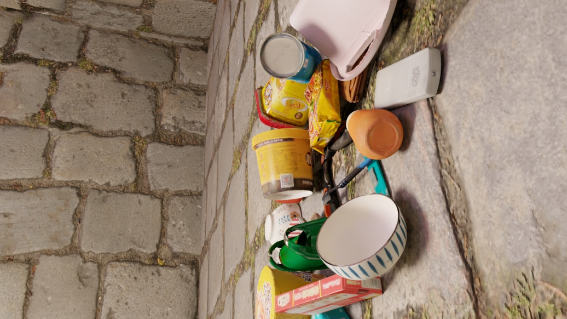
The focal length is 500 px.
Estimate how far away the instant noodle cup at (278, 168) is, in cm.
94.6
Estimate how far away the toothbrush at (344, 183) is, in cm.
77.8
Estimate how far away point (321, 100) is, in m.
0.830
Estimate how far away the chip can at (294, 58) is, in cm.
84.7
